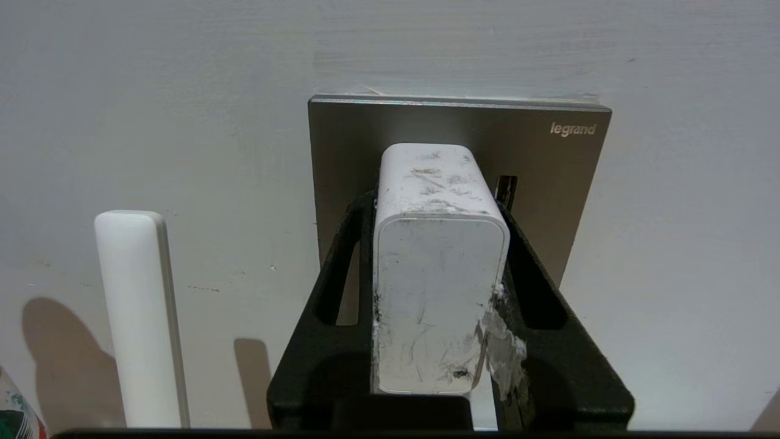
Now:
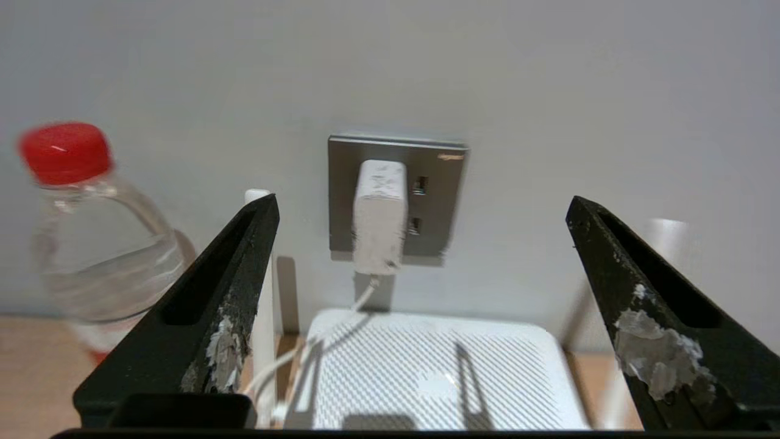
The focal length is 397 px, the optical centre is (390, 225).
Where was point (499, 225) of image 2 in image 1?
[648, 274]
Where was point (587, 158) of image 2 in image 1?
out of view
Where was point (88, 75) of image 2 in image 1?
out of view
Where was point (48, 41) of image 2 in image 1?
out of view
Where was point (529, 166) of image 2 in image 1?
[725, 152]
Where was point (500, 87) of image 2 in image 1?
out of view
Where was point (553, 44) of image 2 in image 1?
out of view
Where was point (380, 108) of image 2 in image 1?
[418, 32]
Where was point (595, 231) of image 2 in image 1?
on the gripper
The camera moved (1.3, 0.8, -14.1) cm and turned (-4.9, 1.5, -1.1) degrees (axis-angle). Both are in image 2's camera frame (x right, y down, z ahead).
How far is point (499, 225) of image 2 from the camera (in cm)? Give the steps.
Match in image 1: (648, 274)
Lens distortion: small
Without the rotation = (648, 274) rotated by (4.9, -1.5, 1.1) degrees = (631, 244)
Disparity in x = 631 − 499 = 132 px
Pixels from centre = 631 − 390 = 241 px
Depth = (focal length × move right − pixels from centre × move ahead) ÷ disparity = (397 × 1.3 − 241 × (-14.1)) ÷ 132 = (516.1 − (-3398.1)) ÷ 132 = 3914.2 ÷ 132 = 29.7 cm
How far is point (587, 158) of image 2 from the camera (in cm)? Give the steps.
Match in image 1: out of view, so can't triangulate
Depth ≈ 26.8 cm
